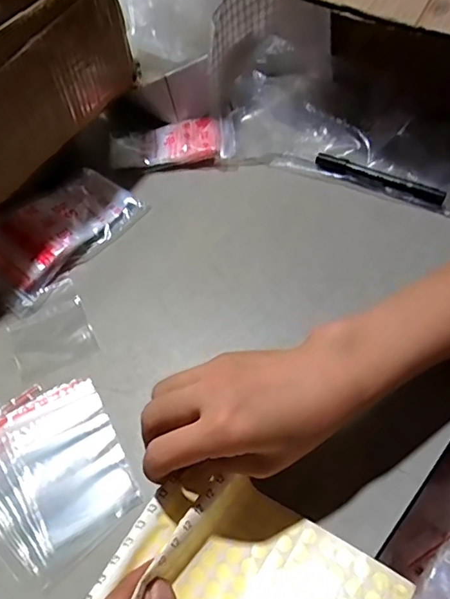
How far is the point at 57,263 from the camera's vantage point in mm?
473

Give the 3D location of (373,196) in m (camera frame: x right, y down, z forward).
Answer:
(0.154, -0.107, 0.510)

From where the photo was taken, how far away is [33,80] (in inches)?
16.20

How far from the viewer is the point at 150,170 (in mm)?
563

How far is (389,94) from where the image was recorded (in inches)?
20.16

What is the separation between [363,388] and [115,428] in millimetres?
198

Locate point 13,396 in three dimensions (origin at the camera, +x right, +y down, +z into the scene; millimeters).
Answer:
(-176, 80, 416)

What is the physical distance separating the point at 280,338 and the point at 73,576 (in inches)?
9.29

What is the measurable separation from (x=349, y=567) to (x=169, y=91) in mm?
480

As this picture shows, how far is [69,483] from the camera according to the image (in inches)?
14.68

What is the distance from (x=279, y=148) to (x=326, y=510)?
37.9 centimetres

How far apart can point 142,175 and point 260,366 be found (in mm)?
335

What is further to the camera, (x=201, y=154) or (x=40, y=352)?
(x=201, y=154)

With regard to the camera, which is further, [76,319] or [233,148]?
[233,148]

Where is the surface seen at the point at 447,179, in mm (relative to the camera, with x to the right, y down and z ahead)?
(222, -120, 490)

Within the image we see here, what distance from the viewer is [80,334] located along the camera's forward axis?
1.457 feet

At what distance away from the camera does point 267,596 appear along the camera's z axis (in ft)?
1.02

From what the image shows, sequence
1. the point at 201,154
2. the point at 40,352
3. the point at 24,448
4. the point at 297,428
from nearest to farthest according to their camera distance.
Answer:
the point at 297,428 < the point at 24,448 < the point at 40,352 < the point at 201,154

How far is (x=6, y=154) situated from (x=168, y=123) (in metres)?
0.23

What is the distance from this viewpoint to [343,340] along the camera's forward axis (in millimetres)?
318

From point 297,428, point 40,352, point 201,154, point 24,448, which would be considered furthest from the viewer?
point 201,154

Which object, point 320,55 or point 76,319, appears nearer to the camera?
point 76,319

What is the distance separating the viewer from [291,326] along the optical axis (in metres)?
0.44
